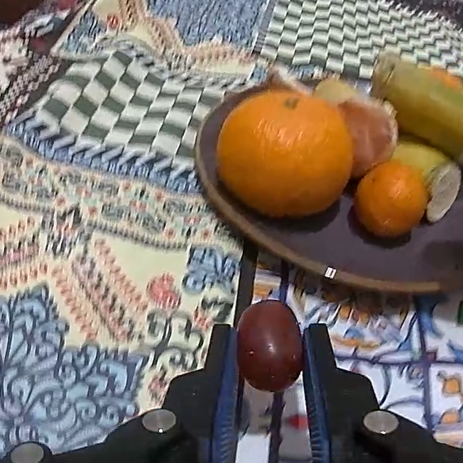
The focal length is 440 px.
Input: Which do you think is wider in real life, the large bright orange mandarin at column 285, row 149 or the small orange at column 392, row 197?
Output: The large bright orange mandarin
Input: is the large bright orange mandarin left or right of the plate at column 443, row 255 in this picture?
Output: Left
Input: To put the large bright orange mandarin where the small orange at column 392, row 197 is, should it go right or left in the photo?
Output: Right
